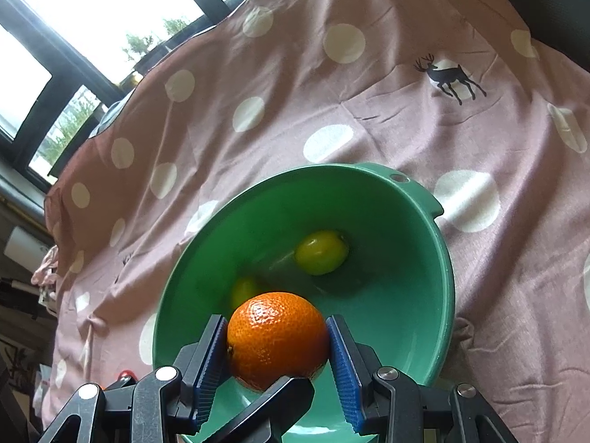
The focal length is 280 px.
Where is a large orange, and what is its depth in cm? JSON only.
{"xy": [278, 334], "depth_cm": 9.8}
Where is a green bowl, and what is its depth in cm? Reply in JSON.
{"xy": [392, 292], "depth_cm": 18.8}
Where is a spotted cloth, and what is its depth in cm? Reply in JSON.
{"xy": [328, 66], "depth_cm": 35.2}
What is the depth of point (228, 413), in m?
0.184
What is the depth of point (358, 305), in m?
0.203
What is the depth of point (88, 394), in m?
0.061
